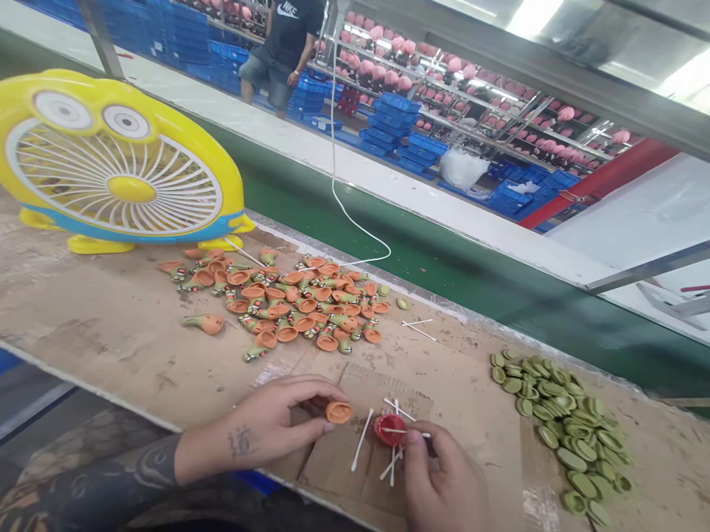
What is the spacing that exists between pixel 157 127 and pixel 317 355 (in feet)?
1.37

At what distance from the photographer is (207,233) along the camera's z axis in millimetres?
378

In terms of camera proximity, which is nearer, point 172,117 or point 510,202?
point 172,117

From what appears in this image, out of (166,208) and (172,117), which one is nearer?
(172,117)

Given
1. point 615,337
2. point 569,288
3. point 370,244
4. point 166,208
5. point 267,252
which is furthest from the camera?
point 569,288

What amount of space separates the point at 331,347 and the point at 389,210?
60.0cm

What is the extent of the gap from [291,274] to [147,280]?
0.22 meters

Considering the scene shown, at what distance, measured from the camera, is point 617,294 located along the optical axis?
89.6cm

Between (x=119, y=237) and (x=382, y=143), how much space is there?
138.29 inches

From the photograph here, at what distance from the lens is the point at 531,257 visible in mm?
884

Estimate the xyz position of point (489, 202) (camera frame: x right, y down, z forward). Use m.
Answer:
(1.978, -1.240, 3.444)

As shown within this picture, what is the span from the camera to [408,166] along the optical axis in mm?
3202

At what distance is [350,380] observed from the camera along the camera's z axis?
334 mm

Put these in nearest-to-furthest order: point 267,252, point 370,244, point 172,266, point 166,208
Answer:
point 166,208 < point 172,266 < point 267,252 < point 370,244

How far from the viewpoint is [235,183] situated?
33.7cm

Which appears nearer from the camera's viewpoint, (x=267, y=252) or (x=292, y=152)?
(x=267, y=252)

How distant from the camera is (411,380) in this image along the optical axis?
0.36 meters

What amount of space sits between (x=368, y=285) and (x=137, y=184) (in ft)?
1.27

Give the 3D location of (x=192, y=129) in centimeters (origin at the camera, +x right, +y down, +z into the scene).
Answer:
(-19.3, -21.3, 27.3)

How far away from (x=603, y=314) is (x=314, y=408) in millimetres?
967

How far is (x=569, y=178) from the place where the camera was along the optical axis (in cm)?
293.0

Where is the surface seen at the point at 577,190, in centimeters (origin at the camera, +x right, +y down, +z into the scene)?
(144.6, -64.9, 151.9)

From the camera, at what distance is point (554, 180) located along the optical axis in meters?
3.18
